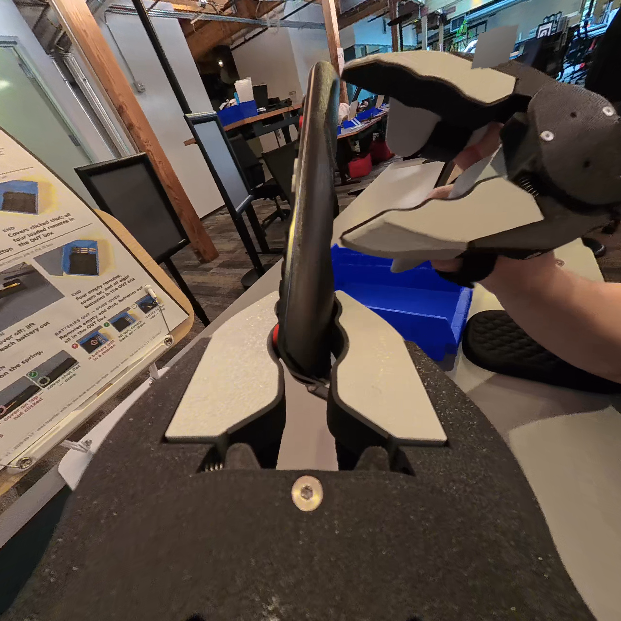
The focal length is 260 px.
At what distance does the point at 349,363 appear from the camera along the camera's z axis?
0.084 m

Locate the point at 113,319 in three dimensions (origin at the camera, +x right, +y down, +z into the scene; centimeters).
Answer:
(-28.0, 1.2, 37.0)

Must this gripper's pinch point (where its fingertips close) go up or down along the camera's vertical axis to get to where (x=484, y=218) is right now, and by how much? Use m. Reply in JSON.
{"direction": "up", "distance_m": 0.034}

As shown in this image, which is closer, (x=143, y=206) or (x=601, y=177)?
(x=601, y=177)

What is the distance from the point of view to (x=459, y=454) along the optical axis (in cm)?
6.0

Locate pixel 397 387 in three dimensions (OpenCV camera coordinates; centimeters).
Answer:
(2.6, 2.3, 7.6)

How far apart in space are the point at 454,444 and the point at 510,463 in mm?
11

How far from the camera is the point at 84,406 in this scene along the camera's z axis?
0.330m

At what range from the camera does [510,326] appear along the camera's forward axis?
403mm

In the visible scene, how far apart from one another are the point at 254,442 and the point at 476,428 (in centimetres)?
5.7

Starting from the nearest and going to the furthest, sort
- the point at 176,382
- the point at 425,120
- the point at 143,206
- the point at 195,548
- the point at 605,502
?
the point at 195,548 < the point at 176,382 < the point at 425,120 < the point at 605,502 < the point at 143,206

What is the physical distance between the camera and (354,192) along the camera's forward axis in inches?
65.61

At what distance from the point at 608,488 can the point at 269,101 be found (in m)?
3.419

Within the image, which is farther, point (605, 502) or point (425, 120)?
point (605, 502)

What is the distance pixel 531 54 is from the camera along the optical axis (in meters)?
2.903

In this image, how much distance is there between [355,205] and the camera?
4.025 feet

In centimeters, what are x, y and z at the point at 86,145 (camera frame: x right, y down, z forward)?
(-265.7, -196.1, 309.5)

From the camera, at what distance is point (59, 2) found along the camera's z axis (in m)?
1.880

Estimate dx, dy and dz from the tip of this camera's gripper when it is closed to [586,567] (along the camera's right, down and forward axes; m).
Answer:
(0.233, 0.224, 0.075)

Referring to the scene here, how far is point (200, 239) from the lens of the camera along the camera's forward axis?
116.81 inches

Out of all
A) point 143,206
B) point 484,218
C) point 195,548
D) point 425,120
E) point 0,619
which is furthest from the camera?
point 143,206

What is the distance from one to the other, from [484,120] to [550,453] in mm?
341

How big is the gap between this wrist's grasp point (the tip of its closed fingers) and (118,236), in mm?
392

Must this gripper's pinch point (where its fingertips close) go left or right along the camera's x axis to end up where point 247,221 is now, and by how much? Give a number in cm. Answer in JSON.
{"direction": "left", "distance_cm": 98.3}

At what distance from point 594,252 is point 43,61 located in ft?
16.731

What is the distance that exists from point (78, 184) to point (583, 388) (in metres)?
4.542

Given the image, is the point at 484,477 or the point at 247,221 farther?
the point at 247,221
